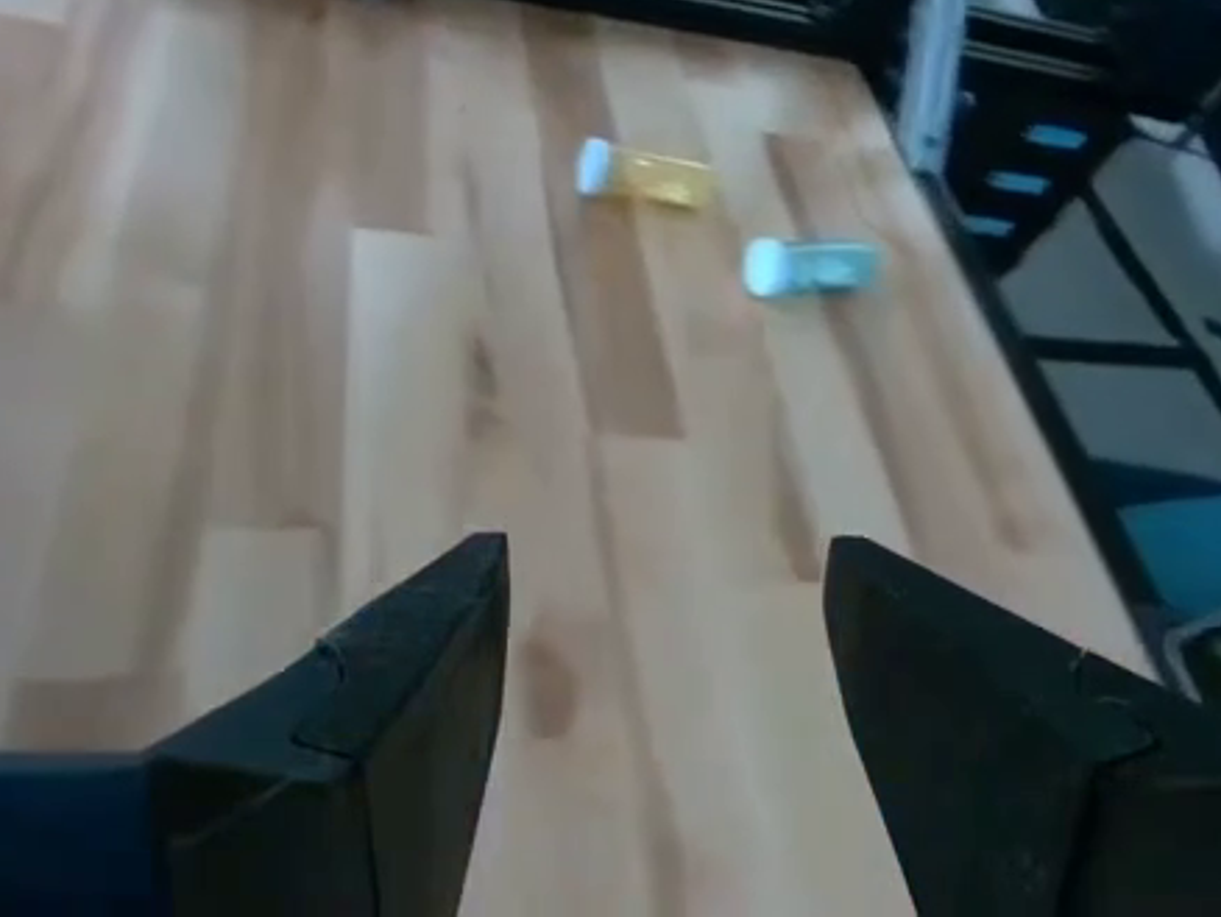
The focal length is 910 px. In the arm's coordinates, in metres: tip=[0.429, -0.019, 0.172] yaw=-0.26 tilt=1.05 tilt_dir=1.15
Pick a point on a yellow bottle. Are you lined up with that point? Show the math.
Yellow bottle: at (617, 174)
Where the gripper would land, going straight down: (475, 895)
Gap right in the image ≈ 0.038 m
Gap up in the image ≈ 0.307 m
Image right, in the arm's axes = (cos(yaw), sin(yaw)) = (cos(-0.26), sin(-0.26)) = (0.966, -0.257)
Image up, in the arm's axes = (-sin(yaw), cos(yaw)) = (0.257, 0.966)
Move = gap right × image right + gap up × image up = 0.038 × (0.966, -0.257) + 0.307 × (0.257, 0.966) = (0.116, 0.287) m
New position = tip + move = (0.429, -0.019) + (0.116, 0.287) = (0.545, 0.268) m
Length of the move = √(0.116² + 0.287²) = 0.310 m
Lined up (within 0.02 m)? 0.310 ≥ 0.02, so no
